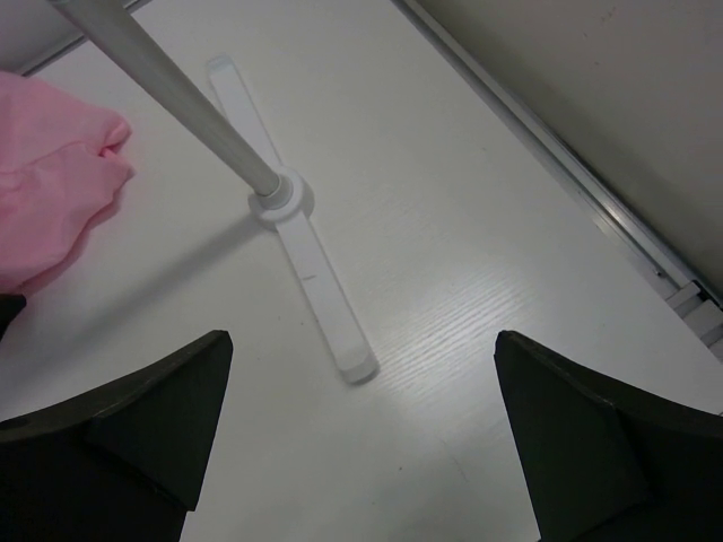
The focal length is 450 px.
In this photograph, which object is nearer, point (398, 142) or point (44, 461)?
point (44, 461)

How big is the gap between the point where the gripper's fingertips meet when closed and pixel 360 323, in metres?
0.240

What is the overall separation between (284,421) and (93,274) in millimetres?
247

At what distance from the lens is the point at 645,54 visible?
0.304m

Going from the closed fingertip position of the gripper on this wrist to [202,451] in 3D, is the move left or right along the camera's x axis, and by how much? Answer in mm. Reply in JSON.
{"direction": "left", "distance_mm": 44}

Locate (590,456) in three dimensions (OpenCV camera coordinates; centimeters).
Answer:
(4.4, 3.6, 8.7)

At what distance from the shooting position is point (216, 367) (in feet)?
0.442

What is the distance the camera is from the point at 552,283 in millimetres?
375

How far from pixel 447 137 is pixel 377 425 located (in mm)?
272

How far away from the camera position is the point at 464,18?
1.502 feet

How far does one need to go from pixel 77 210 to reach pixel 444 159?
0.362 m

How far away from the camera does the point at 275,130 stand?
45.6 cm

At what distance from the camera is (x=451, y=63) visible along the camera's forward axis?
0.454 metres

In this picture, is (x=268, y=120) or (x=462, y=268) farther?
(x=268, y=120)

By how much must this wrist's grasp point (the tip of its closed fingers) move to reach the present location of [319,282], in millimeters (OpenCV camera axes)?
(-41, -16, 238)

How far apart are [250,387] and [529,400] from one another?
312mm

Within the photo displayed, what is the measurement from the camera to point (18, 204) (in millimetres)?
455

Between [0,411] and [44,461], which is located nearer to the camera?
[44,461]

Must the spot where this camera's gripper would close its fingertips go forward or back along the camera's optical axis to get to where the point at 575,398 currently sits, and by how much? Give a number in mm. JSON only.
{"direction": "back", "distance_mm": 56}

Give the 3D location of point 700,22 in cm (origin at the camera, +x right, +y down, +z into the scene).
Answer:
(19.6, -15.1, 26.0)

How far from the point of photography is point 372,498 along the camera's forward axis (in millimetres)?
349

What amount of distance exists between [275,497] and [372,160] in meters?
0.311

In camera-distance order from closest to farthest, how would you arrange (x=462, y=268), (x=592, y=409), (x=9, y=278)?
(x=592, y=409), (x=462, y=268), (x=9, y=278)

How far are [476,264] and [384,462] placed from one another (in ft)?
0.597

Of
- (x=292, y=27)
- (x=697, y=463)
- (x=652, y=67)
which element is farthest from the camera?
(x=292, y=27)

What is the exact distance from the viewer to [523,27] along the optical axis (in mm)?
392

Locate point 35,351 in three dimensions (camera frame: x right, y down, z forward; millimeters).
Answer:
(-323, 73, 425)
